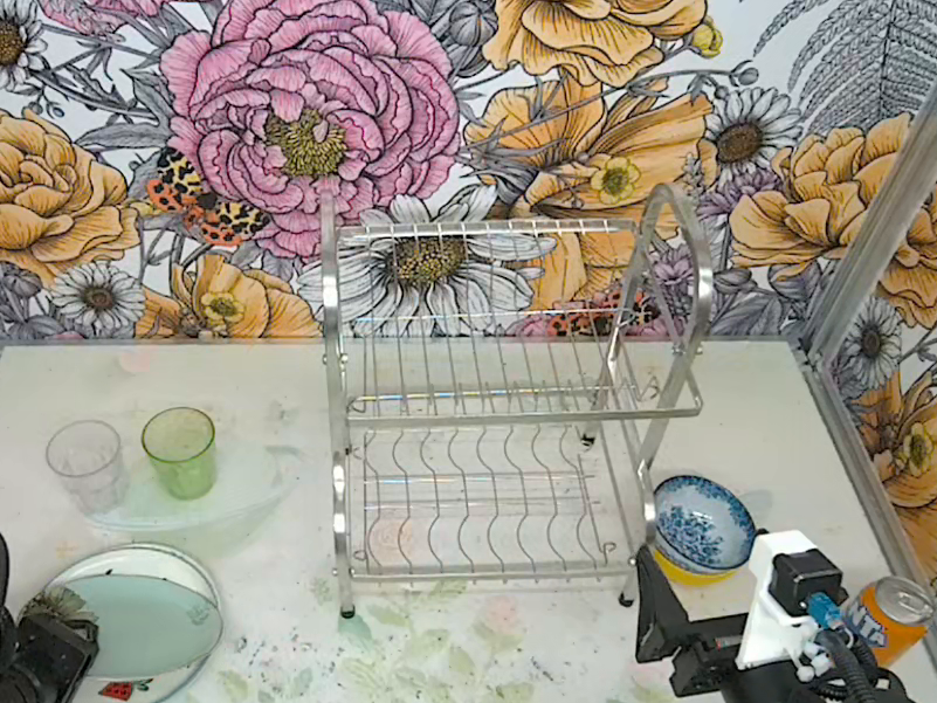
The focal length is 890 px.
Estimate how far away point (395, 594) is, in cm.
99.0
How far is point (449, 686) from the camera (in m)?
0.925
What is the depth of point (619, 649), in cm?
95.6
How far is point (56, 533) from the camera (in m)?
1.036
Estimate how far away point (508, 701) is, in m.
0.915
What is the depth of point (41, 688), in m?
0.727
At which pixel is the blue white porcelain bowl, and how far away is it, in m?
(698, 523), 1.006 m
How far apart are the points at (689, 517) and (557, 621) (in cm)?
19.4
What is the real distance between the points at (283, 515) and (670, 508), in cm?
44.7
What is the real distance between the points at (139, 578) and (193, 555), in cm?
6.4
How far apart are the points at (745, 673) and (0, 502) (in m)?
0.852
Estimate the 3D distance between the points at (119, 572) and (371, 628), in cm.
28.5
